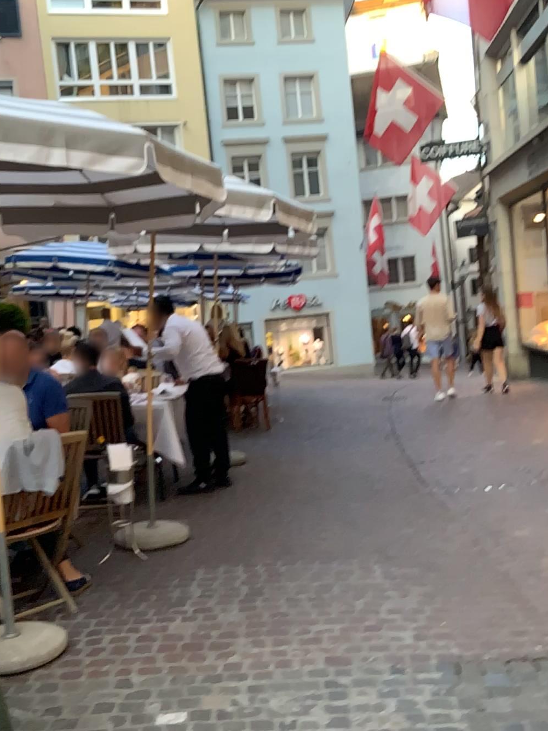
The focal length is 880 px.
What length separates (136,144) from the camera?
2928mm

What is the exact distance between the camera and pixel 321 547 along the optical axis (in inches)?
191

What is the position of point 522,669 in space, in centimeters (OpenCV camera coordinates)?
(91, 112, 329)

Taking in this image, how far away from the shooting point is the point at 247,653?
3540mm

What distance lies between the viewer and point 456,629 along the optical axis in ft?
12.1

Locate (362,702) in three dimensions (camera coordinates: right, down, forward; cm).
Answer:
(30, 115, 305)

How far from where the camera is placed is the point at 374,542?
192 inches

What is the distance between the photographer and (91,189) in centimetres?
437

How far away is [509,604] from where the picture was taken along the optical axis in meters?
3.93

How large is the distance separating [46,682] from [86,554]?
5.01 ft

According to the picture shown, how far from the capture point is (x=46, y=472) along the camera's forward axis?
3927 mm

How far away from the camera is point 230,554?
15.7 ft

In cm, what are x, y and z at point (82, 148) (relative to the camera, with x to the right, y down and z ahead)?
(-63, -72, 286)
